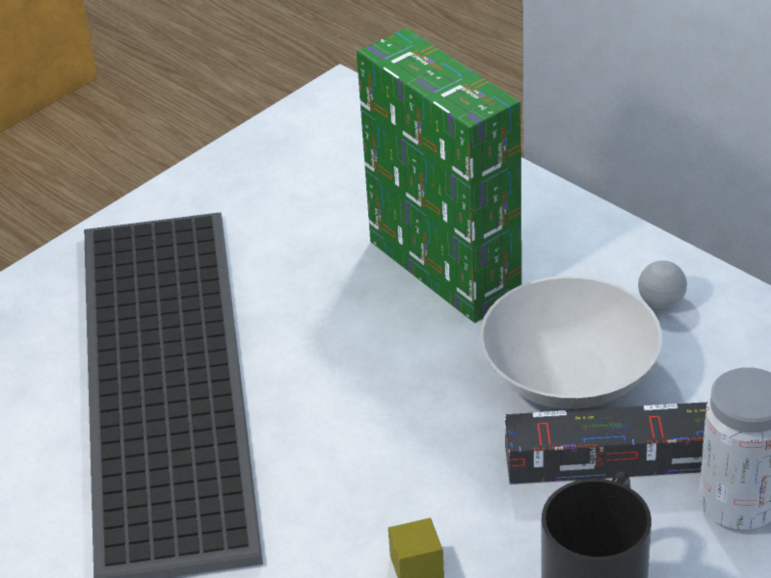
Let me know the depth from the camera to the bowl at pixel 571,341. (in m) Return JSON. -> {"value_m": 1.64}
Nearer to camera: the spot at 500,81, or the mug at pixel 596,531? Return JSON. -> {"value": "mug at pixel 596,531"}
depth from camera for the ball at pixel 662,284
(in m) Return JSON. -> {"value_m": 1.64}
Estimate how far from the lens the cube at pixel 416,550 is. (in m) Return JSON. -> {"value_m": 1.43}
